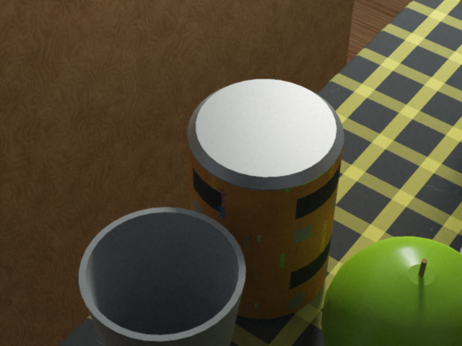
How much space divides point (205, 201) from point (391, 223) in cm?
14.5

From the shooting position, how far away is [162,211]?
16.84 inches

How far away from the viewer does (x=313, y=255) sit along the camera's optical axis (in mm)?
464

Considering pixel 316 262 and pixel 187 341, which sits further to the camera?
pixel 316 262

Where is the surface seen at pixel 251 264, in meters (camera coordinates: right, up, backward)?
(0.010, -0.045, -0.454)

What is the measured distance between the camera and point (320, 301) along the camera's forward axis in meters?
0.500

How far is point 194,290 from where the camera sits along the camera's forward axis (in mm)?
457

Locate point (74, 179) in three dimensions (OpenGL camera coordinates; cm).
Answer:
(-12.6, -0.5, -74.5)

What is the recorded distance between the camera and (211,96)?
450 millimetres

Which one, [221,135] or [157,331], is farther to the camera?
[157,331]

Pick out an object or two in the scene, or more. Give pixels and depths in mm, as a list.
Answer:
- can (269,186): 413 mm

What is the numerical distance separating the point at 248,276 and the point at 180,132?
407 millimetres

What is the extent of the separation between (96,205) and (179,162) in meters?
0.117

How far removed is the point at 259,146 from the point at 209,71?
0.431m

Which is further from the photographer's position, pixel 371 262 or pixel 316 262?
pixel 316 262

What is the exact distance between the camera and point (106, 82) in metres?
0.721

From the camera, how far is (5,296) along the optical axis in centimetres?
74.0

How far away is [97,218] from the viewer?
80.3cm
